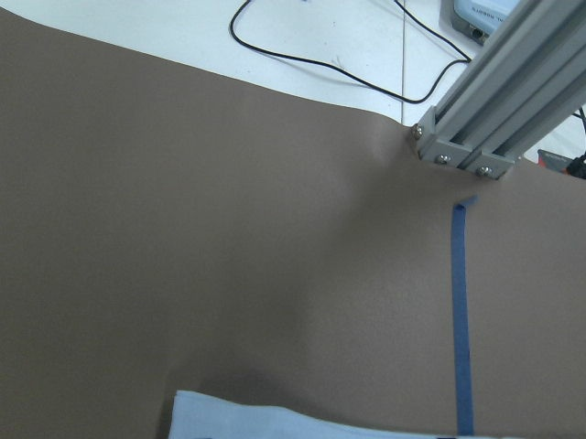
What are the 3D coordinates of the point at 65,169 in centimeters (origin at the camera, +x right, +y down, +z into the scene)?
(-13.0, -3.0, 24.2)

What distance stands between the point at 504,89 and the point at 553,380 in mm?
171

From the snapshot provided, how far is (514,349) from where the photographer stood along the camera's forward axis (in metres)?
0.251

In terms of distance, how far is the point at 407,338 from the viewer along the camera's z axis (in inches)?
9.49

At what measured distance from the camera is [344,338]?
0.234m

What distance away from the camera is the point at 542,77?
0.728 ft

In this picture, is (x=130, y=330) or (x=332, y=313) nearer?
(x=130, y=330)

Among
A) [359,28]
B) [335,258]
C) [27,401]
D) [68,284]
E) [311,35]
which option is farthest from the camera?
[359,28]

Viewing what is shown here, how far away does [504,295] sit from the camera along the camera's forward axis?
264 mm

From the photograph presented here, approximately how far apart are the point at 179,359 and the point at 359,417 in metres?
0.097

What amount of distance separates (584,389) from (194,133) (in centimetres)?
28.1

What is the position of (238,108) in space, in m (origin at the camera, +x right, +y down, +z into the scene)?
(-0.036, -0.075, 0.282)

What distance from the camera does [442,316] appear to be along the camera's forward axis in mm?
251

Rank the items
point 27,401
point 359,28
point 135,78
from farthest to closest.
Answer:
1. point 359,28
2. point 135,78
3. point 27,401

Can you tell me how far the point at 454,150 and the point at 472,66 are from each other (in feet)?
0.183

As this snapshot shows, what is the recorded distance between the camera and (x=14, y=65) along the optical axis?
0.864 ft

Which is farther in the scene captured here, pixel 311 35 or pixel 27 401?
pixel 311 35

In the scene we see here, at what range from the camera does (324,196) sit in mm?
267

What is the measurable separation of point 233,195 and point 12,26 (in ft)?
0.605

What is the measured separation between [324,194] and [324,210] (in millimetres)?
12

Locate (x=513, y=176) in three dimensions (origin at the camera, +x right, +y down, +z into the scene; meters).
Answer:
(0.157, -0.033, 0.304)

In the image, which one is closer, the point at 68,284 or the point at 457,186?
the point at 68,284

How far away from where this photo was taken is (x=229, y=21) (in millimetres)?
363
